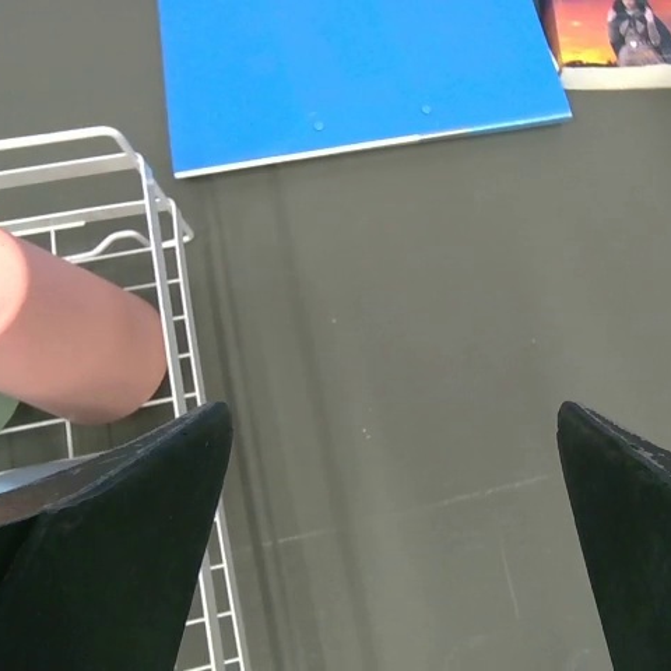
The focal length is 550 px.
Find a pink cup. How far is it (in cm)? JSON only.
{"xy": [58, 343], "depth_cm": 25.1}
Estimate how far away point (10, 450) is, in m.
0.370
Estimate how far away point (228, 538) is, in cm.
36.5
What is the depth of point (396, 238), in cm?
42.4
